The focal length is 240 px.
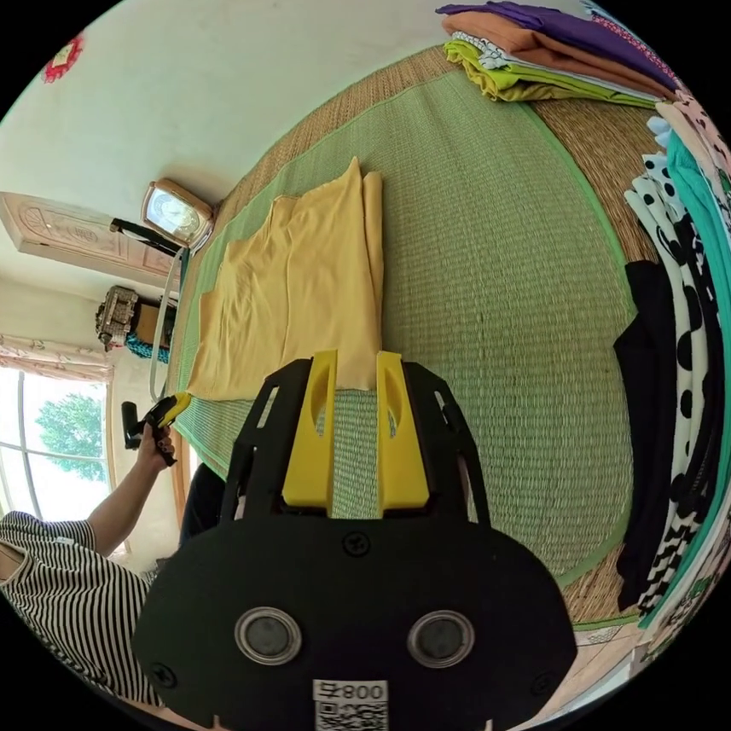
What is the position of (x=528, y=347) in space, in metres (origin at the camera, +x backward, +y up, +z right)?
(-0.165, 0.013, 0.129)

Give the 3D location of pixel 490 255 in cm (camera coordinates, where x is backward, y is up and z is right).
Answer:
(-18.9, 10.0, 11.6)

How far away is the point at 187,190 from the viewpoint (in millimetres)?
696

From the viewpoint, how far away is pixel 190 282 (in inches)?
36.09

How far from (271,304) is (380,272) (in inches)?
7.75

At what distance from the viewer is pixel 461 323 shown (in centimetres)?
20.1

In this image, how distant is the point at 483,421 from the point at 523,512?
0.083m

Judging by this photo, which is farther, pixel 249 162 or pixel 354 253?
pixel 249 162

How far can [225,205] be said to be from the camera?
778 mm

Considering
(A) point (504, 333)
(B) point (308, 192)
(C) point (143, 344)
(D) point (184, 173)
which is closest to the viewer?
(A) point (504, 333)

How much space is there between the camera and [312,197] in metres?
0.352

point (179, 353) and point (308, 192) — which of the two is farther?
point (179, 353)

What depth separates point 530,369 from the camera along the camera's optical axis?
162 mm

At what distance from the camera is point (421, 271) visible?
23.1 cm

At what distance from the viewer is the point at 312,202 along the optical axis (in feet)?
1.134

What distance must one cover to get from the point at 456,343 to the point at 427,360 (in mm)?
31

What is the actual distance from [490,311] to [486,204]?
118 millimetres

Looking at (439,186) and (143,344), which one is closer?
(439,186)

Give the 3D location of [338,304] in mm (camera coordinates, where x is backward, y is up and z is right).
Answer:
(-275, 72, -32)

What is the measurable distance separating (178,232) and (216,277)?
700 mm

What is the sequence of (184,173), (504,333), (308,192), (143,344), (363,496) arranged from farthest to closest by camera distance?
(143,344) > (184,173) > (308,192) > (363,496) > (504,333)

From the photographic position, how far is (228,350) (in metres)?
0.441

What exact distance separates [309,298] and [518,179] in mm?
288
